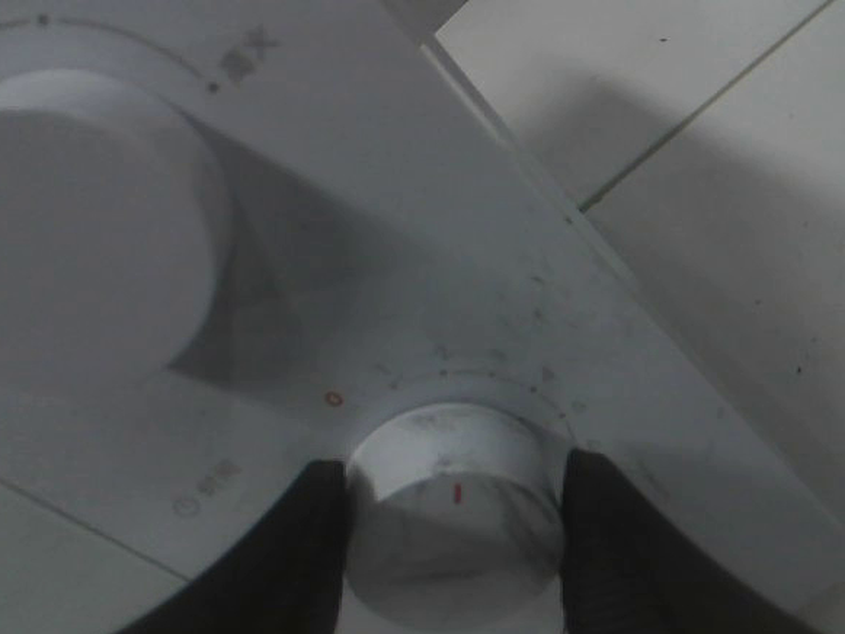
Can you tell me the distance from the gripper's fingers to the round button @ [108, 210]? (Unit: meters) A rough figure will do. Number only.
0.07
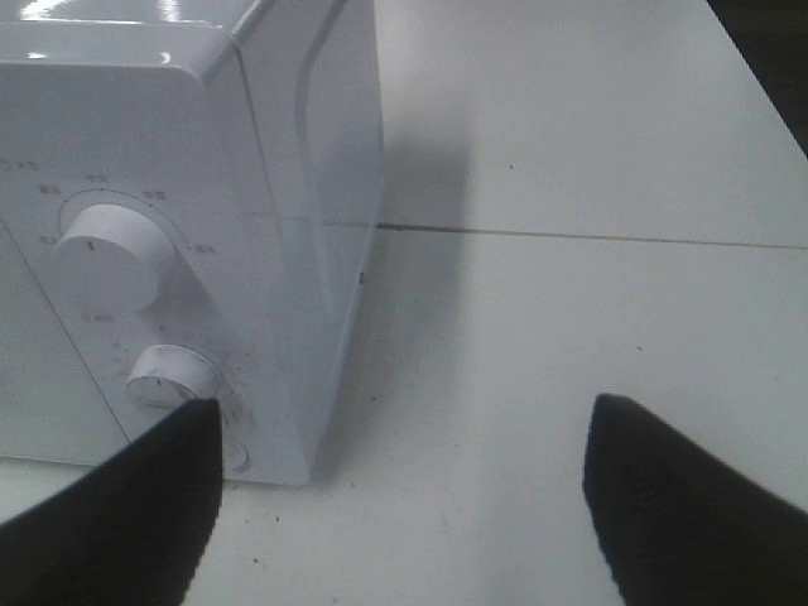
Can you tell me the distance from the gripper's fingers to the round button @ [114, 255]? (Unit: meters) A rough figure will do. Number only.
0.14
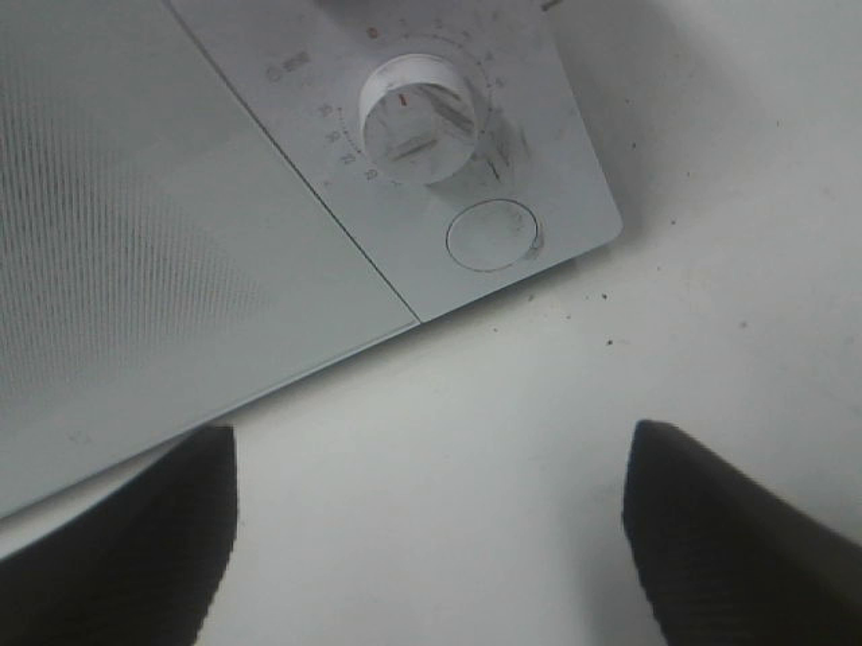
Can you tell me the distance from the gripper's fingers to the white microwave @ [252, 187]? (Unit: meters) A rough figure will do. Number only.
0.15
